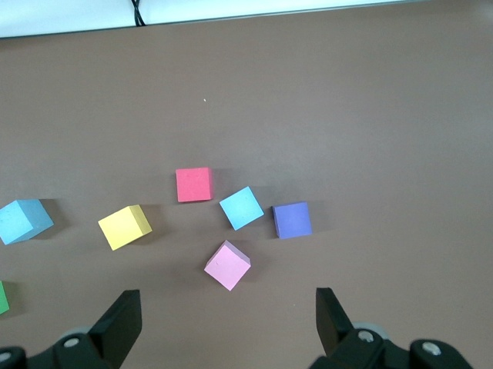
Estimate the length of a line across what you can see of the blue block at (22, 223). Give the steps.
Physical span ≈ 7.4 cm
Opposite edges: (11, 203), (31, 238)
Span in pixels = √((31 − 11)² + (238 − 203)²) = 40 px
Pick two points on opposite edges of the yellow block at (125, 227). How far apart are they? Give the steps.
Physical span ≈ 6.0 cm
Opposite edges: (117, 211), (132, 241)
Span in pixels = √((132 − 117)² + (241 − 211)²) = 34 px
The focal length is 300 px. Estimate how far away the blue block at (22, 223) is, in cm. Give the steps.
Depth = focal length × physical span ÷ span in pixels = 300 × 7.4 ÷ 40 = 55.5 cm
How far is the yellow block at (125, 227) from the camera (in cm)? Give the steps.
Depth = focal length × physical span ÷ span in pixels = 300 × 6.0 ÷ 34 = 52.9 cm
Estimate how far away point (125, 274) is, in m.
0.594
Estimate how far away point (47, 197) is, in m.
0.593
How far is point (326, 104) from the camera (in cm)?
60.5
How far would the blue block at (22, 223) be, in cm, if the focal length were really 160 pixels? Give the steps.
Depth = focal length × physical span ÷ span in pixels = 160 × 7.4 ÷ 40 = 29.6 cm
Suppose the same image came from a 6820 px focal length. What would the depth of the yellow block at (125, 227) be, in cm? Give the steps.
Depth = focal length × physical span ÷ span in pixels = 6820 × 6.0 ÷ 34 = 1203.5 cm
